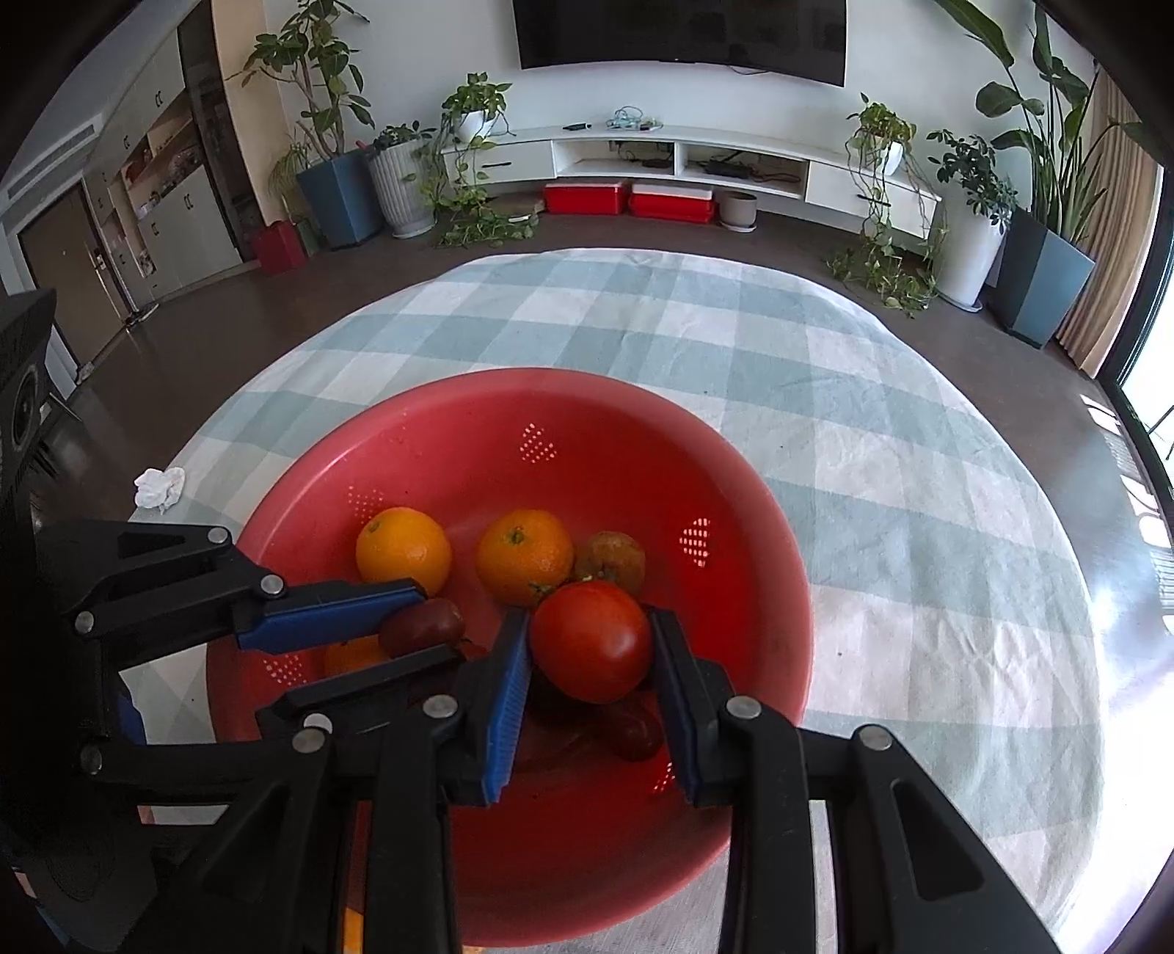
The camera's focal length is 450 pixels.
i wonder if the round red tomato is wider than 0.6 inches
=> Yep.
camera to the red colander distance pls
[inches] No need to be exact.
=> It's roughly 4 inches from the lens.
